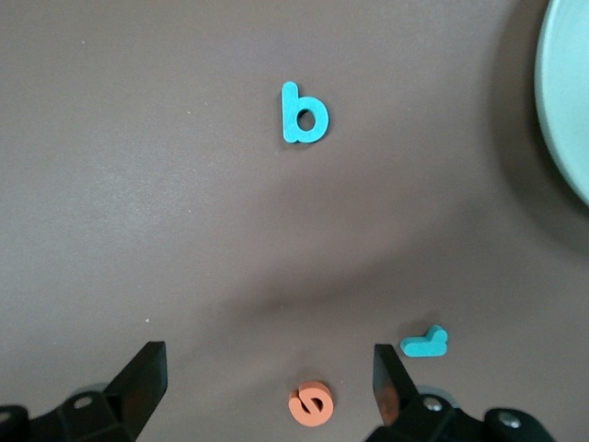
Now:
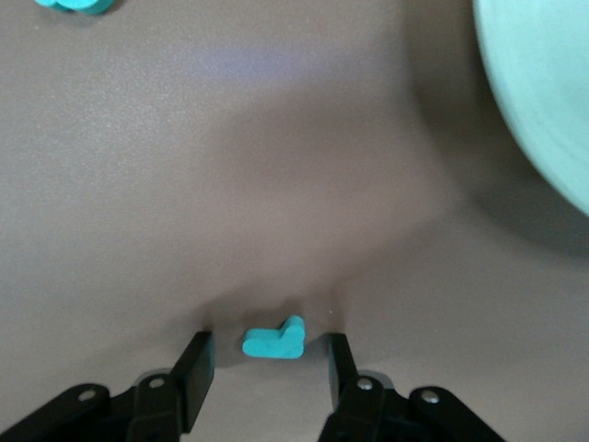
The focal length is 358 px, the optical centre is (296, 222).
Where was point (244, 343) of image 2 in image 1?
[405, 348]
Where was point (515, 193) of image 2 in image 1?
[575, 228]
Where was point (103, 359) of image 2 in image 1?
[298, 371]
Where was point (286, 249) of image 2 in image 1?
[428, 277]
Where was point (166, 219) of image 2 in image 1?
[348, 263]
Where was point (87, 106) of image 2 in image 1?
[302, 195]
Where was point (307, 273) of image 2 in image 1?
[443, 293]
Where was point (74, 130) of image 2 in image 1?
[292, 210]
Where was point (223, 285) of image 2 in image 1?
[385, 307]
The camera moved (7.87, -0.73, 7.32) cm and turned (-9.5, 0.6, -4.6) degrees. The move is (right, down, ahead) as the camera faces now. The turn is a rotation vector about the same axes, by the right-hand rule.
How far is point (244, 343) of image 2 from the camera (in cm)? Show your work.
Same point in image 1: (405, 348)
Lens distortion: small
Corrected for the turn = (405, 348) rotated by (9.5, -0.6, 4.6) degrees = (389, 292)
Disparity in x = 389 - 244 = 145 px
Pixels from centre = 389 - 296 = 93 px
Depth = (focal length · move right - pixels from centre · move ahead) / disparity = (358 · 7.87 - 93 · 7.32) / 145 = (2817.46 - 680.76) / 145 = 2136.7 / 145 = 14.7 cm
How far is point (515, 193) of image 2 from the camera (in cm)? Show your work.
Same point in image 1: (575, 228)
Lens distortion: small
Corrected for the turn = (575, 228) rotated by (9.5, -0.6, 4.6) degrees = (572, 191)
Disparity in x = 572 - 515 = 57 px
Pixels from centre = 572 - 296 = 276 px
Depth = (focal length · move right - pixels from centre · move ahead) / disparity = (358 · 7.87 - 276 · 7.32) / 57 = (2817.46 - 2020.32) / 57 = 797.14 / 57 = 14.0 cm
